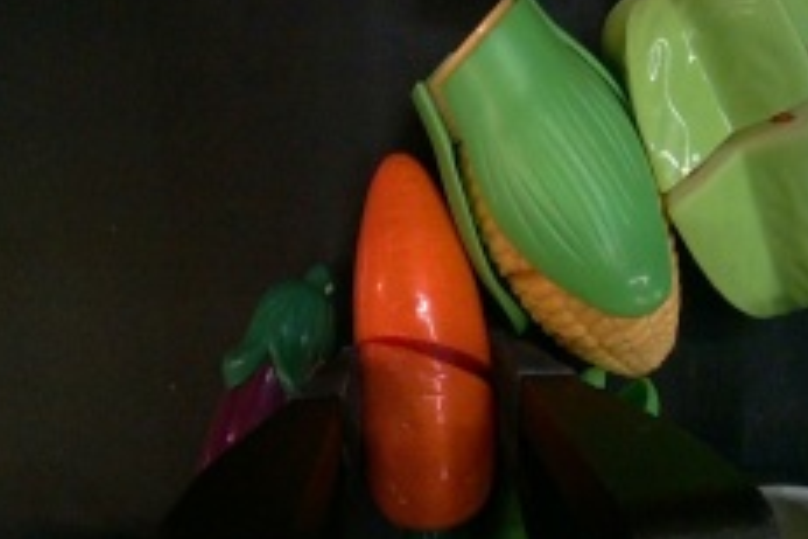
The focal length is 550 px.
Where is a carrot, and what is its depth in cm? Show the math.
Pixel: (428, 425)
Edges: (359, 347), (488, 337)
Apparent size = √((488 - 359)² + (347 - 337)²) = 129 px
Physical size ≈ 3.2 cm
Depth = focal length × physical size / apparent size = 550 × 3.2 / 129 = 13.6 cm
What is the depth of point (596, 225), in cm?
12.0
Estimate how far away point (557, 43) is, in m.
0.126
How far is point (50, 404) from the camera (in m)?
0.163
